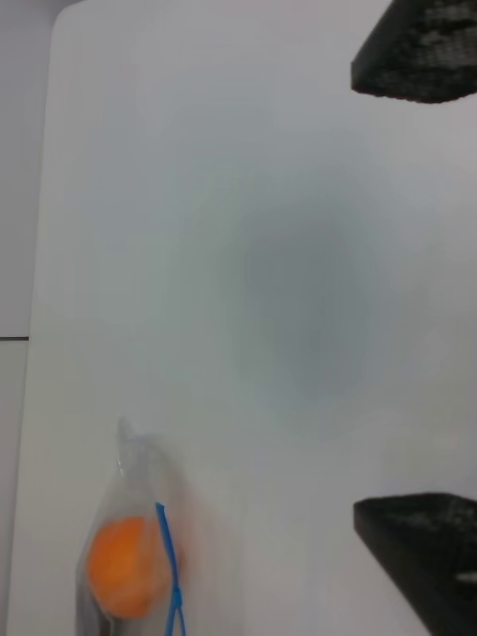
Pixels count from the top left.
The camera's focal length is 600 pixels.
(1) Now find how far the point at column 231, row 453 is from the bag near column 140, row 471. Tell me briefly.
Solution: Around 10.9 cm, point to point.
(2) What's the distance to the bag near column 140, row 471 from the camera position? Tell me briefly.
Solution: Approximately 51.9 cm.
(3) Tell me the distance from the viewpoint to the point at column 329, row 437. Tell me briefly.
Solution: Roughly 39.5 cm from the viewpoint.
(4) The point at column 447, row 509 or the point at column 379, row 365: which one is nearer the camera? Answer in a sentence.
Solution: That's the point at column 447, row 509.
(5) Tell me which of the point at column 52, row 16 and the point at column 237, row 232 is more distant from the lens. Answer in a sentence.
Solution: My answer is the point at column 52, row 16.
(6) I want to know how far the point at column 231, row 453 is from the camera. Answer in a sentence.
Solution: The depth is 45.0 cm.
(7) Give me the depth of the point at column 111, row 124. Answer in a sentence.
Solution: I'd estimate 56.2 cm.
